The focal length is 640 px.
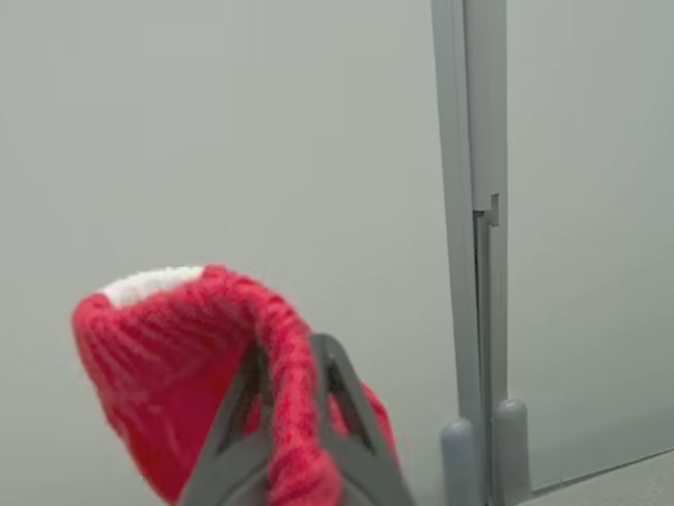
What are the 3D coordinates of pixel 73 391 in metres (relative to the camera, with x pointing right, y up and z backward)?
(-0.236, -0.125, -0.567)

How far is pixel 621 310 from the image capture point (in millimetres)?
746

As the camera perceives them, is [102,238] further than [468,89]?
No

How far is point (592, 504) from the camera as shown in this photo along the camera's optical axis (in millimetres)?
460

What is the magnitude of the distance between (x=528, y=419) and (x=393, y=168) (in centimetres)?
37.6

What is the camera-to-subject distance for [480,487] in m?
0.767

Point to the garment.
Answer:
[152, 370]

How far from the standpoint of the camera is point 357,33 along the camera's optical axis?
1.745 ft

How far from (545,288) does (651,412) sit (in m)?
0.266

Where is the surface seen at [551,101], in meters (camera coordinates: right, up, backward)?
(0.203, 0.143, -0.621)

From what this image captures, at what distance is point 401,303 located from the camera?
64.2 centimetres

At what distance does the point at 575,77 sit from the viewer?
0.618m

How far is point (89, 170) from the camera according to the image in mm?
504

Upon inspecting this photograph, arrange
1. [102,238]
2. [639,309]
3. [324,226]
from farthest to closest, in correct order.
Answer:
1. [639,309]
2. [324,226]
3. [102,238]

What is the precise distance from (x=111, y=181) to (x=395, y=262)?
0.884ft

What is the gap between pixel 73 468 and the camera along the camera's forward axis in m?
0.598

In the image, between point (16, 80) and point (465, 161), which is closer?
point (16, 80)

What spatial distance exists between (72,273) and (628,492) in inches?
18.13
